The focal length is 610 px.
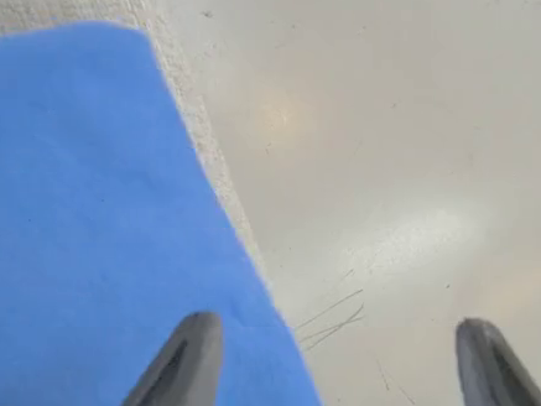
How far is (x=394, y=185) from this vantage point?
1.467ft

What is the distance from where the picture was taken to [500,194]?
1.600 feet

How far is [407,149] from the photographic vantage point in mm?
462

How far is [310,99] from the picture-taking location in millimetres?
441

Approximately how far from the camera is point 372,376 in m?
0.416

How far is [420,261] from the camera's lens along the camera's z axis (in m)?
0.440

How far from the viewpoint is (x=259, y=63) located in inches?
17.24

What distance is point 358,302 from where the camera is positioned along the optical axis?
1.368 ft

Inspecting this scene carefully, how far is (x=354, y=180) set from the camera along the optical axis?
435mm

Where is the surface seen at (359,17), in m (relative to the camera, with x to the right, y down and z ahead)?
(0.069, -0.138, 0.474)
